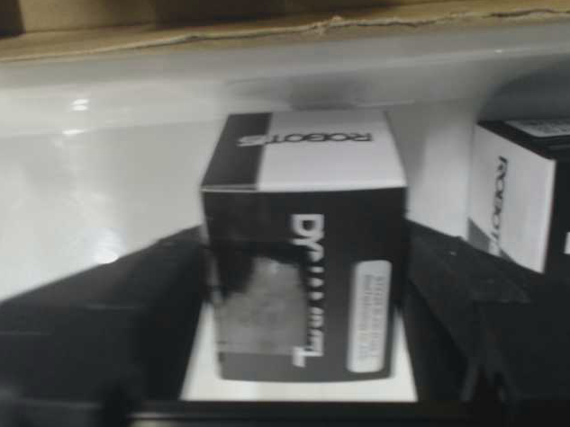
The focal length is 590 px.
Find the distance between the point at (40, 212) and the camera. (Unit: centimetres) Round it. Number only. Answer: 20
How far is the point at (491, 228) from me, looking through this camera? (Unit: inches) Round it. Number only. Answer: 7
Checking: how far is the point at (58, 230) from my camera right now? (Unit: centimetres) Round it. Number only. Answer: 20
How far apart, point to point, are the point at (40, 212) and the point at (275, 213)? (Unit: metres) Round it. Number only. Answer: 0.11
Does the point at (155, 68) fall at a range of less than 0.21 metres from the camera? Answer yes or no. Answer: Yes.
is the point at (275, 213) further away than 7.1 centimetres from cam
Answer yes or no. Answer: Yes.
